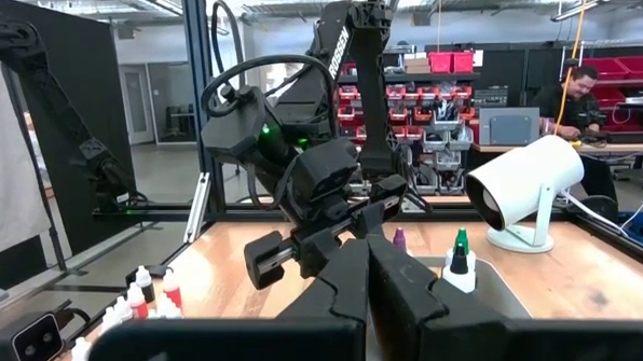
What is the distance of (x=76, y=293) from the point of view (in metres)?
2.149

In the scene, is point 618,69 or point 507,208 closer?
point 507,208

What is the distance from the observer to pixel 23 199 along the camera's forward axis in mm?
2035

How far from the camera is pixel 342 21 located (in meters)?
0.478

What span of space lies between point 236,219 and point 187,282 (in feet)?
0.852

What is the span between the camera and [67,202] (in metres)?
2.327

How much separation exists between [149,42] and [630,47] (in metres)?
5.850

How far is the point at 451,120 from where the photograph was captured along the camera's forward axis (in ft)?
7.103

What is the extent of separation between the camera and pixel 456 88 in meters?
2.151

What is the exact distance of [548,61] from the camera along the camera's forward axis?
414.6 centimetres

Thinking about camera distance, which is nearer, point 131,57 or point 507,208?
point 507,208

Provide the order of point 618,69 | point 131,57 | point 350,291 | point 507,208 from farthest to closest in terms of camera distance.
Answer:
point 131,57, point 618,69, point 507,208, point 350,291

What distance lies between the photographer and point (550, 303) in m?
0.417

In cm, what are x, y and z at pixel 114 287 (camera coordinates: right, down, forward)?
(-130.0, 67.3, 221.2)

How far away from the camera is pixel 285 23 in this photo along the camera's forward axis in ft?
14.648

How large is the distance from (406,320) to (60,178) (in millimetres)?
2770

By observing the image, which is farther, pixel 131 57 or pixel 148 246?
pixel 131 57

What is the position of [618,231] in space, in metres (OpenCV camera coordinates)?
(0.500, 0.085, 0.565)

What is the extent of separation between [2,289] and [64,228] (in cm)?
47.0

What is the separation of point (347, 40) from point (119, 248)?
2928mm

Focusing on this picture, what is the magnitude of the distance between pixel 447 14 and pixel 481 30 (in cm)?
47.9

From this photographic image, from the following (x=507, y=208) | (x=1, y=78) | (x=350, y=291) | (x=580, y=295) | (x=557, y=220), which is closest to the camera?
(x=350, y=291)

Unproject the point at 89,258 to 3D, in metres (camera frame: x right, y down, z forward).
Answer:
(-1.676, 0.561, 2.542)
